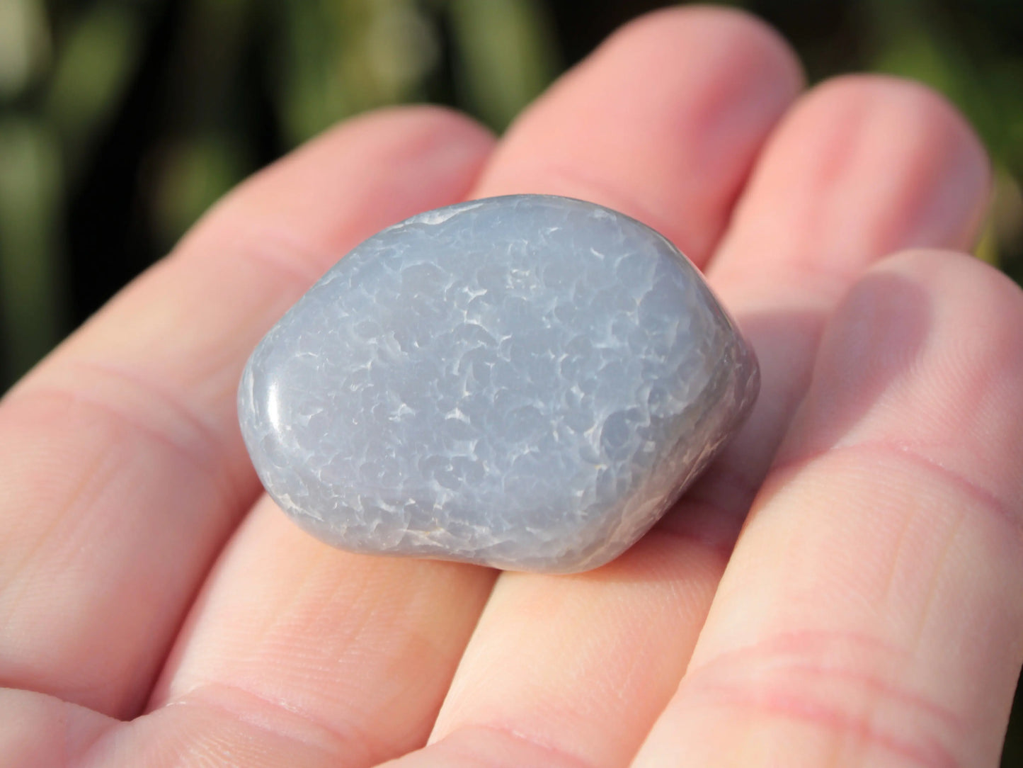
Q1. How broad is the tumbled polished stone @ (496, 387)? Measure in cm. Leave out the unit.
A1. 3.4

